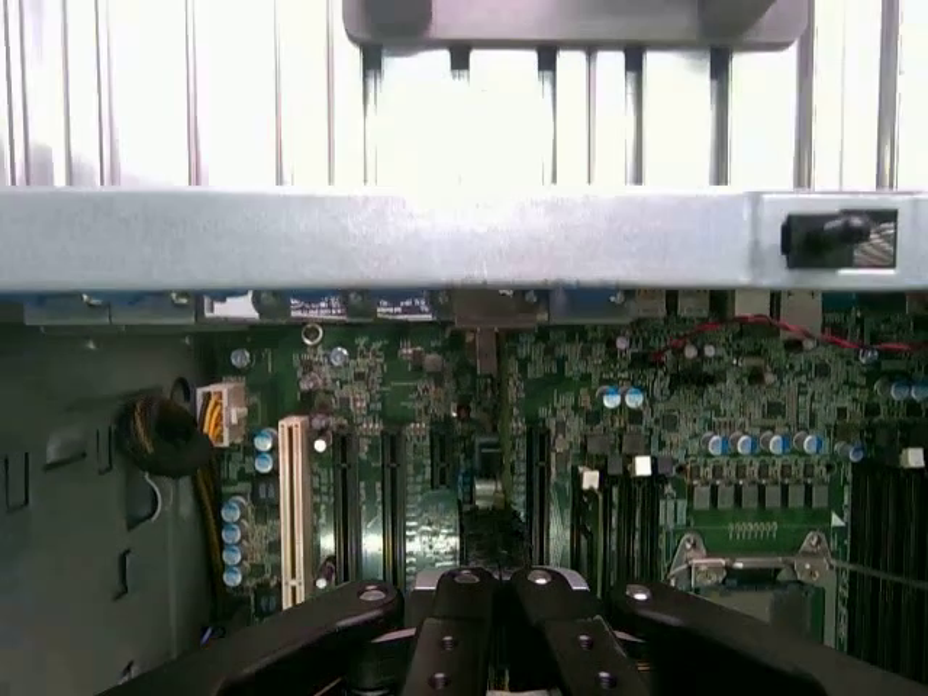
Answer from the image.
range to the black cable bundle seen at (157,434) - 185 millimetres
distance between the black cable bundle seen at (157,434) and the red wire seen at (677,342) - 201 millimetres
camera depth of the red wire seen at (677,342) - 241 millimetres
